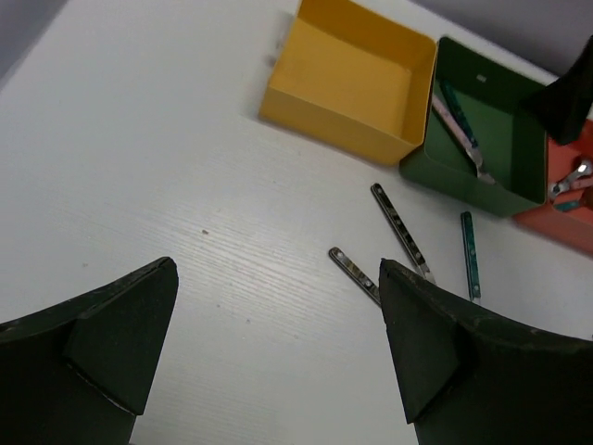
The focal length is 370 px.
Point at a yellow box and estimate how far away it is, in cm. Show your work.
Location: (348, 83)
Endpoints: (282, 50), (427, 106)
Span in the image = sqrt((427 - 282)^2 + (106 - 50)^2) = 155 px
Physical span: about 20.7 cm
Depth = focal length * physical span / span in the image = 370 * 20.7 / 155 = 49.4 cm
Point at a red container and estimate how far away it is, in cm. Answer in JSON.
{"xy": [571, 227], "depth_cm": 48.9}
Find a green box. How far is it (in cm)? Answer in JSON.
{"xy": [491, 90], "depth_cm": 54.8}
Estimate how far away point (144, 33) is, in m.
0.445
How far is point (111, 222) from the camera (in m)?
0.369
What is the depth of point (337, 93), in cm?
49.6
